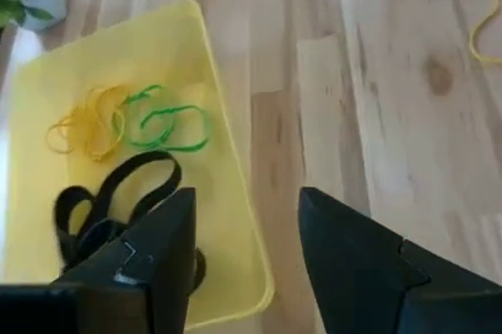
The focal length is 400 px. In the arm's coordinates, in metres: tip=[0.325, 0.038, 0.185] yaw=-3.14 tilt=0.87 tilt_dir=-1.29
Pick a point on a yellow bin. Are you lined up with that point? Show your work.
Yellow bin: pixel (151, 50)
Where the gripper would land if lowered straight down: (322, 290)
Offset right in the image ≈ -0.133 m
Offset up in the image ≈ 0.215 m
Image right, in the arm's axes = (cos(yaw), sin(yaw)) = (cos(-3.14), sin(-3.14)) = (-1.000, -0.002)
Image up, in the arm's axes = (-sin(yaw), cos(yaw)) = (0.002, -1.000)
Move = offset right · image right + offset up · image up = -0.133 · (-1.000, -0.002) + 0.215 · (0.002, -1.000) = (0.133, -0.215) m
New position = tip + move = (0.325, 0.038) + (0.133, -0.215) = (0.458, -0.177) m
Distance to move = √(0.133² + (-0.215)²) = 0.253 m
Lined up (within 0.02 m)? 0.253 ≥ 0.02, so no
